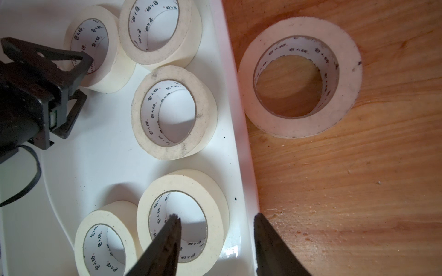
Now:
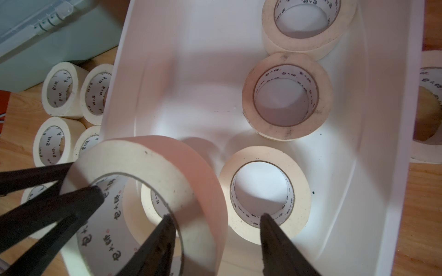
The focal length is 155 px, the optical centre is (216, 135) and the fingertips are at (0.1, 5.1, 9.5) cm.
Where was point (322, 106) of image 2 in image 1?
[201, 108]
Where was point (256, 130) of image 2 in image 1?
[156, 158]
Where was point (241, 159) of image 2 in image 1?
[151, 196]
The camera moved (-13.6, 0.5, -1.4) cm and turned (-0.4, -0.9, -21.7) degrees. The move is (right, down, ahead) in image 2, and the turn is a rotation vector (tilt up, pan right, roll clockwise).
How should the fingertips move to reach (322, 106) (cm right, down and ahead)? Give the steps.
Same point in image 1: (201, 108)
Lens distortion: small
Without the rotation = (201, 108) rotated by (0.4, 0.9, 21.7) degrees = (215, 104)
Shift in x = 215 - 322 = -107 px
Pixels from centre = 215 - 216 = -1 px
Depth = (focal length * move right - pixels from centre * move ahead) / shift = (155 * (-13.6) - (-1) * (-1.4)) / (-107) = (-2108 - 1.4) / (-107) = -2109.4 / (-107) = 19.7 cm
Right of the camera ~ 13.4 cm
Down from the camera ~ -3.5 cm
From the fingertips = (right, down, depth) - fingertips = (13.4, -3.5, 19.7) - (0.1, 5.1, 9.5) = (13.3, -8.6, 10.2) cm
Between the fingers? no
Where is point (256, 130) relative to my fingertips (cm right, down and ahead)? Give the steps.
Same point in image 1: (156, 158)
Lens distortion: small
Without the rotation = (156, 158) rotated by (0.4, 0.9, 21.7) degrees = (155, 134)
Shift in x = 155 - 256 = -101 px
Pixels from centre = 155 - 216 = -61 px
Depth = (focal length * move right - pixels from centre * move ahead) / shift = (155 * (-13.6) - (-61) * (-1.4)) / (-101) = (-2108 - 85.4) / (-101) = -2193.4 / (-101) = 21.7 cm
Right of the camera = (x - centre x) * depth / focal length = (256 - 216) * 21.7 / 155 = 5.6 cm
Down from the camera = (y - centre y) * depth / focal length = (130 - 135) * 21.7 / 155 = -0.7 cm
From the fingertips = (right, down, depth) - fingertips = (5.6, -0.7, 21.7) - (0.1, 5.1, 9.5) = (5.5, -5.8, 12.2) cm
Between the fingers? no
